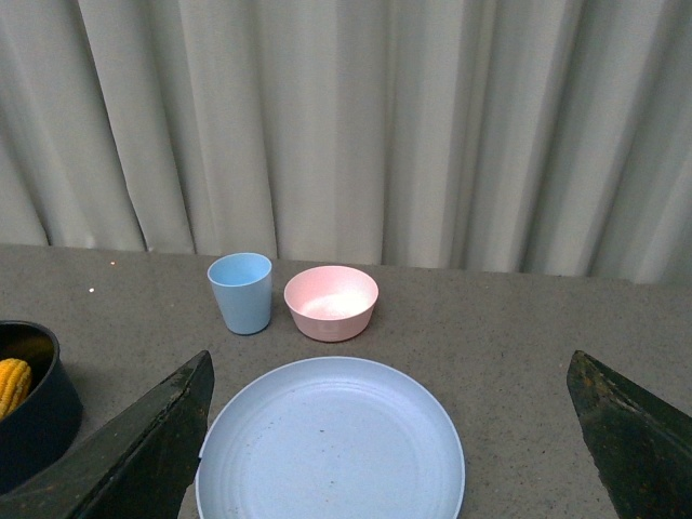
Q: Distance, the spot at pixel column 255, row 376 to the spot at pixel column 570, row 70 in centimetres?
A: ~55.6 cm
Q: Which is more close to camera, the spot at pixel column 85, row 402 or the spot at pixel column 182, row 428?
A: the spot at pixel column 182, row 428
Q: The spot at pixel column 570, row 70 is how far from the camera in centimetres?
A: ~56.1 cm
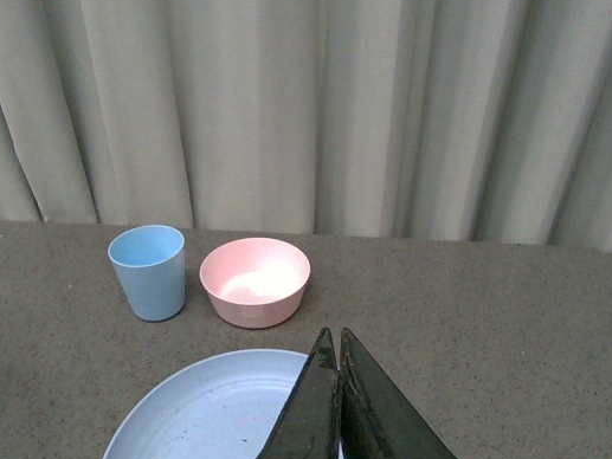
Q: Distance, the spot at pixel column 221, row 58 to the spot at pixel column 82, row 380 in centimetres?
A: ~37.5 cm
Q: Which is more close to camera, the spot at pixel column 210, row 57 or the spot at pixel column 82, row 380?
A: the spot at pixel column 82, row 380
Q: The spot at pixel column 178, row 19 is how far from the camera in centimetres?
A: ~53.0 cm
